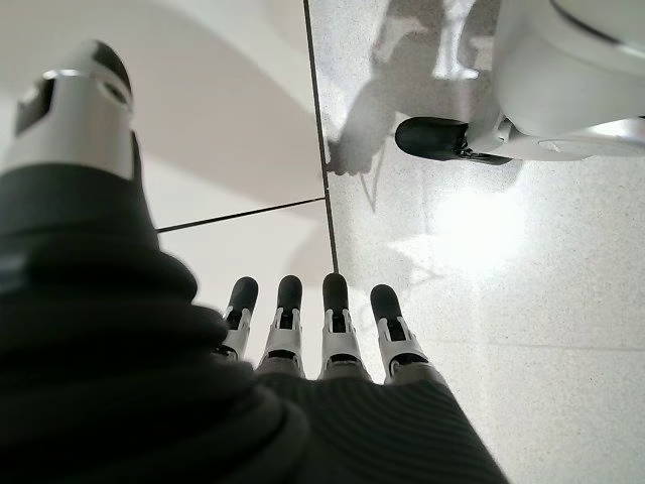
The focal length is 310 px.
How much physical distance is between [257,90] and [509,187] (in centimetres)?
43.9

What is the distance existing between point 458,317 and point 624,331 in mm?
232

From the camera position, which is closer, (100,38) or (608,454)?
(100,38)

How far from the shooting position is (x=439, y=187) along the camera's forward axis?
22.08 inches

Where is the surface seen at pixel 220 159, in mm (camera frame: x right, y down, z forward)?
(-70, -55, 275)

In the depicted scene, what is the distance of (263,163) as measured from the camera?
0.34 m

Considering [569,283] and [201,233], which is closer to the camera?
[201,233]

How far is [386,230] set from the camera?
1.958ft

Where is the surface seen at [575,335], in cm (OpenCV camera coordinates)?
(44.4, 18.1, 52.7)

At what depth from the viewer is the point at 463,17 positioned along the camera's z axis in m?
0.51

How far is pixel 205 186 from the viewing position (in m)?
0.25

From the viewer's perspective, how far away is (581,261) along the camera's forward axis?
0.51m

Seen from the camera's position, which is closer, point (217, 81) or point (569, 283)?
point (217, 81)

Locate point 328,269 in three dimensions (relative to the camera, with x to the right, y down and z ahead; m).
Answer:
(0.046, 0.078, 0.527)

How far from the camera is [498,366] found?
563 mm

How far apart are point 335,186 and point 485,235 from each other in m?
0.27

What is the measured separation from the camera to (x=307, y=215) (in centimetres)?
46.2

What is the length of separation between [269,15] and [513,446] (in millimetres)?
773

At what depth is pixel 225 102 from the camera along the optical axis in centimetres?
28.6

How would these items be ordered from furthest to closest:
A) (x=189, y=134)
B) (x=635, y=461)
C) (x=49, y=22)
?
(x=635, y=461) → (x=189, y=134) → (x=49, y=22)

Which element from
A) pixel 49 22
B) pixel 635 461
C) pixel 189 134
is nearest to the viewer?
pixel 49 22

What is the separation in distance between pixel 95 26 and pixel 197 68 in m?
0.08

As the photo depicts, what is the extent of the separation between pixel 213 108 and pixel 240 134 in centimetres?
4.1
